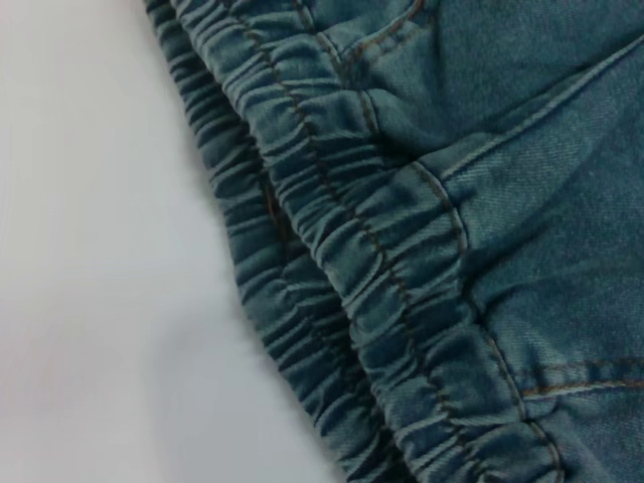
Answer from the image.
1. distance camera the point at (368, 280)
0.197 metres
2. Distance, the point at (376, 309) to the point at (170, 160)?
0.093 metres
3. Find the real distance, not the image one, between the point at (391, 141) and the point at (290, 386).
0.090 metres
